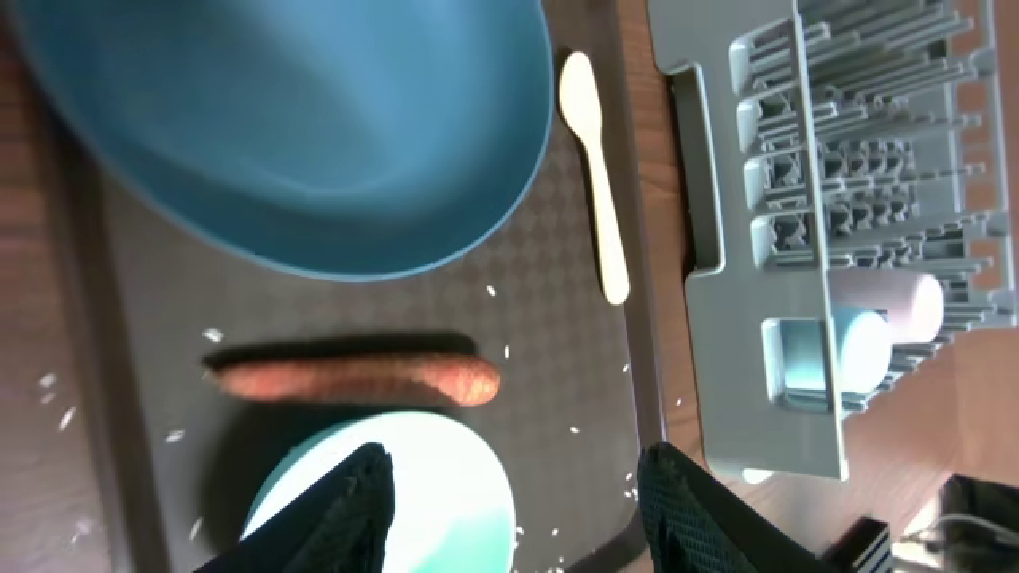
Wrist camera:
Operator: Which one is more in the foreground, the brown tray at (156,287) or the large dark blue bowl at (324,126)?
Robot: brown tray
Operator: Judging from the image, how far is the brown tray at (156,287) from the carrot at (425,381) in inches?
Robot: 4.6
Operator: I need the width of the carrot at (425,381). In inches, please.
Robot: 0.9
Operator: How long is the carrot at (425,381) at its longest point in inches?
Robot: 5.0
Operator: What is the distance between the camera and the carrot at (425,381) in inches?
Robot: 9.7
